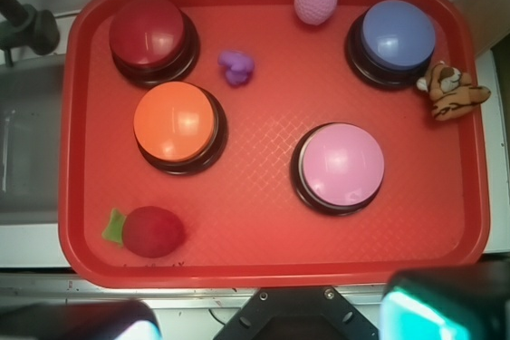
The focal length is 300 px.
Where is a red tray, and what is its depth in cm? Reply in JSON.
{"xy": [273, 251], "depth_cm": 28.3}
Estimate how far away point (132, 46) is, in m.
0.26
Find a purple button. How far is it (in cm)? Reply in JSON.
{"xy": [396, 36], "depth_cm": 26.2}
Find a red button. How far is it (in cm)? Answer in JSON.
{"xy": [147, 34], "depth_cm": 26.0}
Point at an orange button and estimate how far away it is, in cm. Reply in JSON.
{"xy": [176, 123], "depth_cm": 25.1}
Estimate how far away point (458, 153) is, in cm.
29.5
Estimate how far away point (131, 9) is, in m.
0.26
